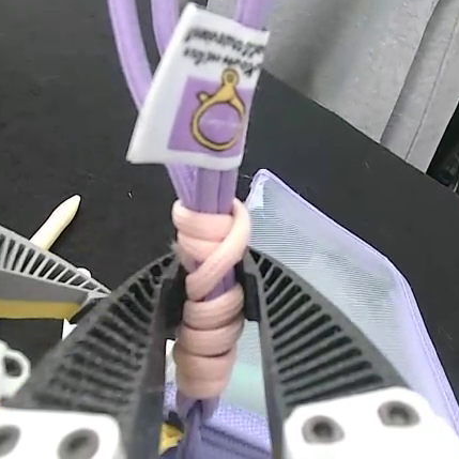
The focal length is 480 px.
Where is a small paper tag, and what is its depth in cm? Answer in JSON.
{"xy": [192, 122], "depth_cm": 9.6}
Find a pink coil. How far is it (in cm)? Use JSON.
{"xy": [211, 240], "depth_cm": 11.9}
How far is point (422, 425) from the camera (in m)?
0.075
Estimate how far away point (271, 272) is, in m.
0.120
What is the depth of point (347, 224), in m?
0.368
